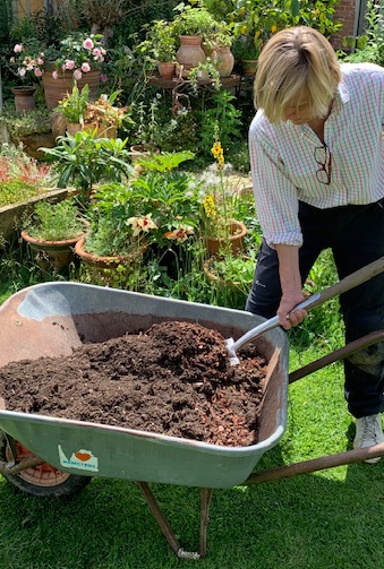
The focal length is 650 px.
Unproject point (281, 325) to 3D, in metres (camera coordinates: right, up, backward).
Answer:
(0.32, -0.14, -2.34)

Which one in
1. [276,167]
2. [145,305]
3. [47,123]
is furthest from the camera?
[47,123]

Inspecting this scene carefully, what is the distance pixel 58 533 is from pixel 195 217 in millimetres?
2139

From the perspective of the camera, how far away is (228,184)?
4.60m

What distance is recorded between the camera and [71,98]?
17.9 ft

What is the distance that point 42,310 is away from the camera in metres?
2.64

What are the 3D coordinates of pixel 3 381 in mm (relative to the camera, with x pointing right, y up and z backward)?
(-667, -345, -2321)

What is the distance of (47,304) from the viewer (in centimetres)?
265

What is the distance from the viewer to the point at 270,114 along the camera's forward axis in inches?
76.8

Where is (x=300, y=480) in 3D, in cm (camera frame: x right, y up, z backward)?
(45, -81, -275)

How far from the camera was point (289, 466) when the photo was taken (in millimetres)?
2119

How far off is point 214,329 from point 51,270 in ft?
6.45

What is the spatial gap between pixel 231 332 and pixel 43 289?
783 mm

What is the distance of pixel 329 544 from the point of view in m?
2.44

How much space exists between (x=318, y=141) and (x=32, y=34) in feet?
23.7

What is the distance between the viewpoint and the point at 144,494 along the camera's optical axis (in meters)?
2.29

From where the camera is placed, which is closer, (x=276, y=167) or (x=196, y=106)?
(x=276, y=167)

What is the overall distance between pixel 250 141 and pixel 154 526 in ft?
4.85

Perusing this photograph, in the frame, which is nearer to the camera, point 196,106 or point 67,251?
point 67,251

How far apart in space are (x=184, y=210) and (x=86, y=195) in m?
0.90

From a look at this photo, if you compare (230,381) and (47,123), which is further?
(47,123)

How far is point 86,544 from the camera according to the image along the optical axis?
2419mm

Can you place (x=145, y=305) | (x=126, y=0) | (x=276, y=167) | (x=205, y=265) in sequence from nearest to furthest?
(x=276, y=167) < (x=145, y=305) < (x=205, y=265) < (x=126, y=0)
